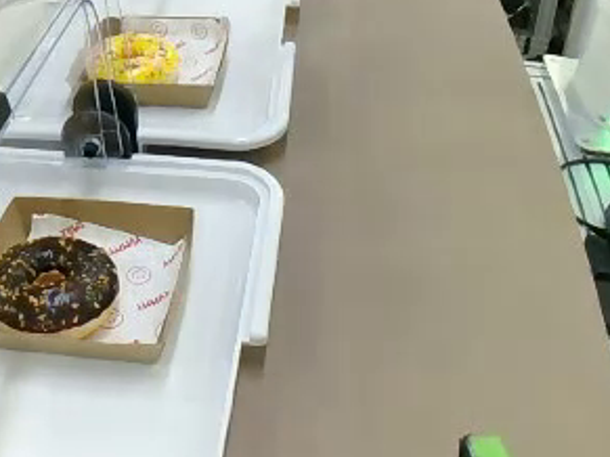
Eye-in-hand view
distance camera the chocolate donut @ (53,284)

~49.1cm.

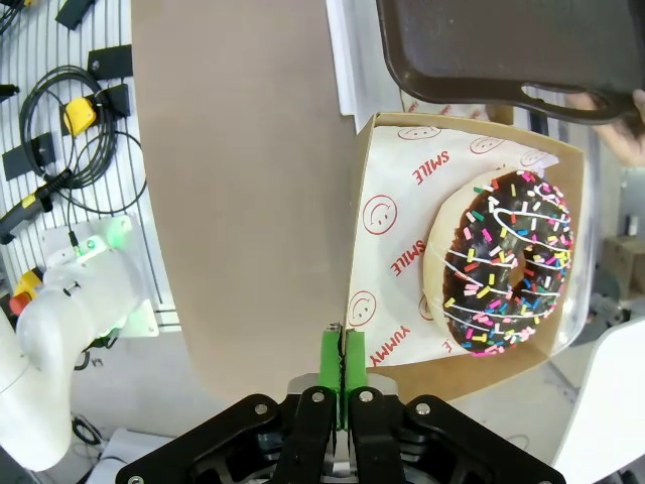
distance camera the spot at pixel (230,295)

~48.3cm.

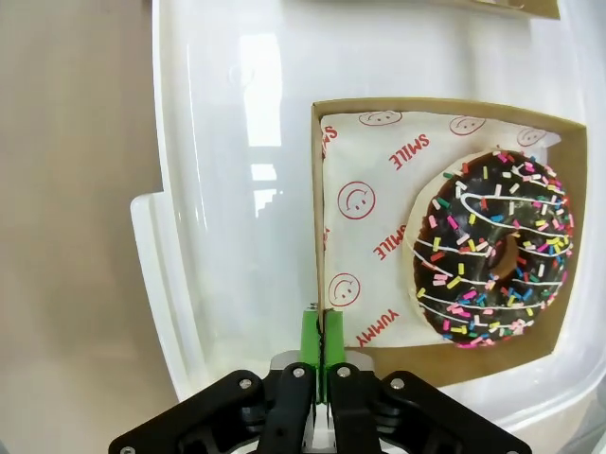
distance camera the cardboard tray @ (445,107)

~14.0cm.

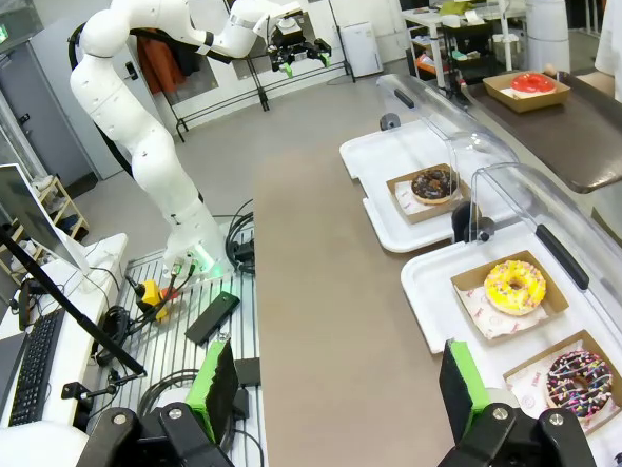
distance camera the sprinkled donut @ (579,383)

~36.4cm.

